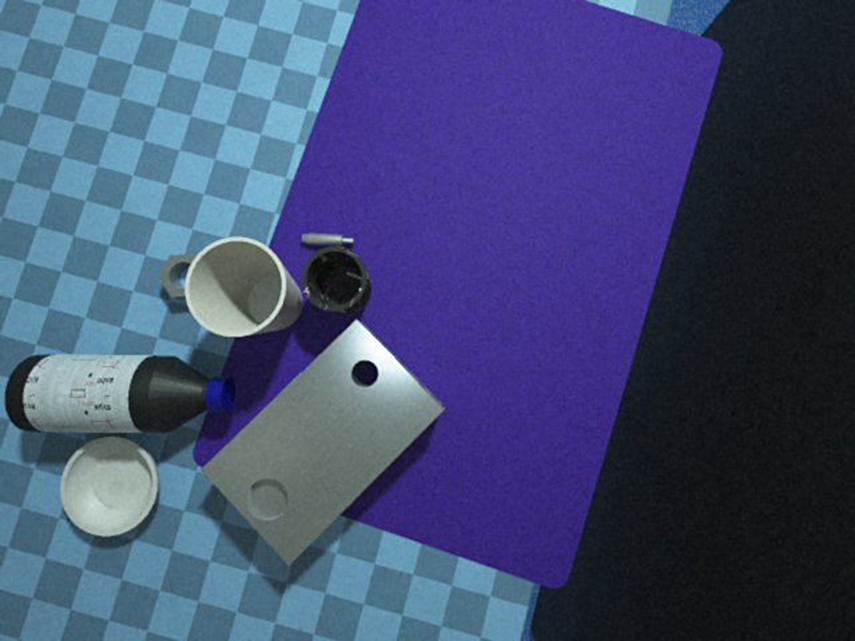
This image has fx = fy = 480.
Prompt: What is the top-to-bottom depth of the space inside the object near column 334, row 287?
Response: 0.054 m

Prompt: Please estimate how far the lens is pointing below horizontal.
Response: 85 degrees

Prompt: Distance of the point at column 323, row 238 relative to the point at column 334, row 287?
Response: 0.047 m

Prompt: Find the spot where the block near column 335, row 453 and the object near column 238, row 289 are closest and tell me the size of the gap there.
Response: 0.042 m

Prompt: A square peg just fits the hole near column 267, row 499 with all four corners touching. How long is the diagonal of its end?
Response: 0.033 m

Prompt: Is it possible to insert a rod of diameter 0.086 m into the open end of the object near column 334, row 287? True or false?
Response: false

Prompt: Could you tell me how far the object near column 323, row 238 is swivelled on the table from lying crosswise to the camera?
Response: 3 degrees

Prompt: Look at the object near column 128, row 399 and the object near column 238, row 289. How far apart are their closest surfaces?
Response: 0.043 m

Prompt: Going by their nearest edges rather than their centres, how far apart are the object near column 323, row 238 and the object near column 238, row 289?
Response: 0.035 m

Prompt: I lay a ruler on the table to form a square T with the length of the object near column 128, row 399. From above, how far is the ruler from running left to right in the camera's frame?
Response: 89 degrees

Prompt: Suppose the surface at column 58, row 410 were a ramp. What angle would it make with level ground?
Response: 22 degrees

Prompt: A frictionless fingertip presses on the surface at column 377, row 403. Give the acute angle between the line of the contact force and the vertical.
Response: 0 degrees

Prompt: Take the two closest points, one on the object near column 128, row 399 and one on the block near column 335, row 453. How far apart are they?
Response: 0.023 m

